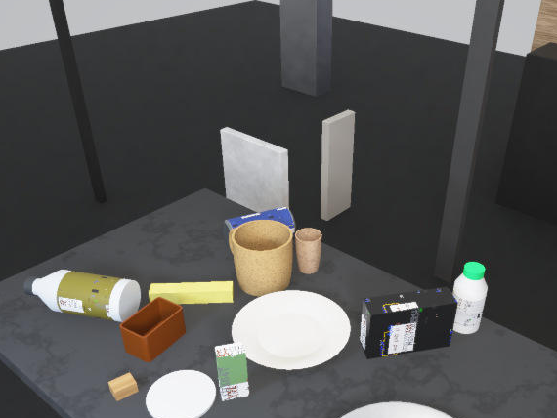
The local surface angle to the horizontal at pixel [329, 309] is 22 deg.
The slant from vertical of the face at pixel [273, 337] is 90 deg.
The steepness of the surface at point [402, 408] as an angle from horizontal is 24 deg.
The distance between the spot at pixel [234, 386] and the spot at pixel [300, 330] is 0.159 metres.
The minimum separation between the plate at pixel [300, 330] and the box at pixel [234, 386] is 0.027 metres.
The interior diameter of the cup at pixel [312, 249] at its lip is 0.043 metres.
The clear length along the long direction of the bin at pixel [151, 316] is 0.076 metres.
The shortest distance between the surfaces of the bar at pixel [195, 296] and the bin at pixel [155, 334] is 0.041 metres.
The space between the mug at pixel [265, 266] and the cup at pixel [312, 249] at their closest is 0.012 metres.
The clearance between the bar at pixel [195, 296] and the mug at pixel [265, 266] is 0.012 metres.
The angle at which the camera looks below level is 30 deg.
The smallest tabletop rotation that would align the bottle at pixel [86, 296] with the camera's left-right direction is 16 deg.
